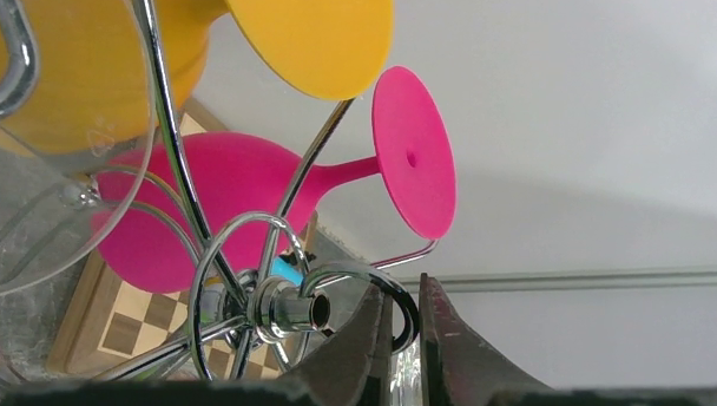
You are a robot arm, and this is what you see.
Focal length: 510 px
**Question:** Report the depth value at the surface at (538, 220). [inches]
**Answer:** about 29.1 inches

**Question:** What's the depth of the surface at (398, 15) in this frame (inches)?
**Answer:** about 16.8 inches

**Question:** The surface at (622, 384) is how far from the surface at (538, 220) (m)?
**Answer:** about 0.351 meters

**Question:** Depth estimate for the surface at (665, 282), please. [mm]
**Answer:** about 851 millimeters

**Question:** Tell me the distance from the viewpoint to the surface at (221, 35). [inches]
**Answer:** about 18.7 inches

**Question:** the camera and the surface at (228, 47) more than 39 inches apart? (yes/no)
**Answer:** no

